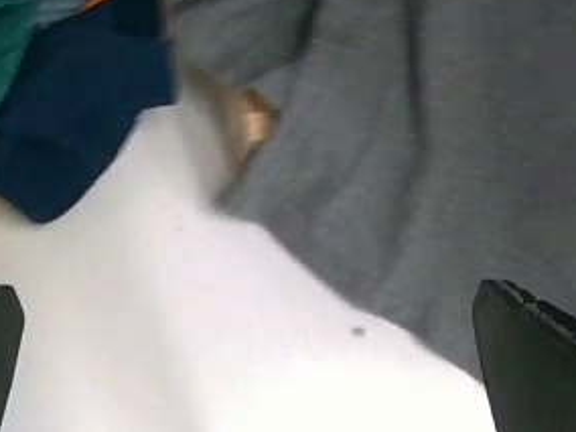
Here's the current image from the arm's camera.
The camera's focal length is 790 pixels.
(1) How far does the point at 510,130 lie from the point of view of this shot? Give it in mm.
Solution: Roughly 371 millimetres.
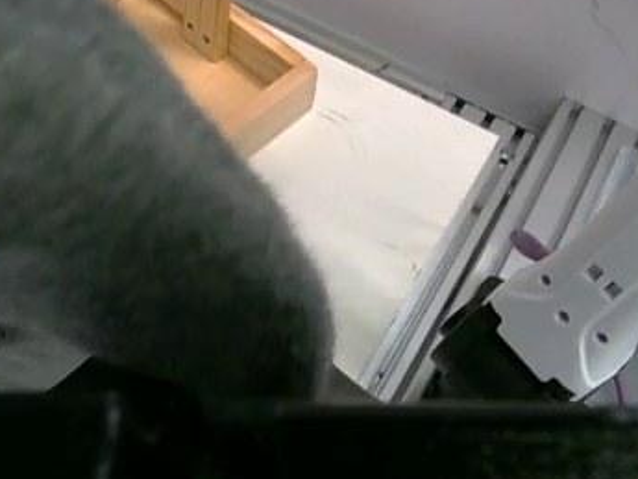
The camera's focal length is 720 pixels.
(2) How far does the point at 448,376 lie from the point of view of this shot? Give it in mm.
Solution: Roughly 423 millimetres.
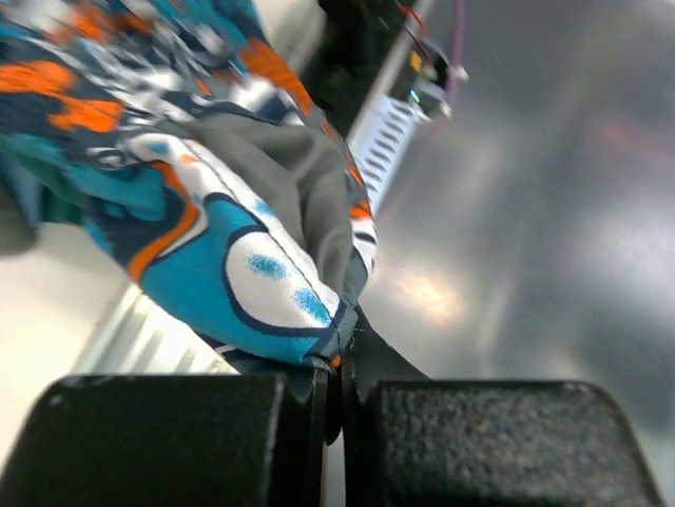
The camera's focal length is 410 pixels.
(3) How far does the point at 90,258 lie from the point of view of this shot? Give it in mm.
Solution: Roughly 327 millimetres.
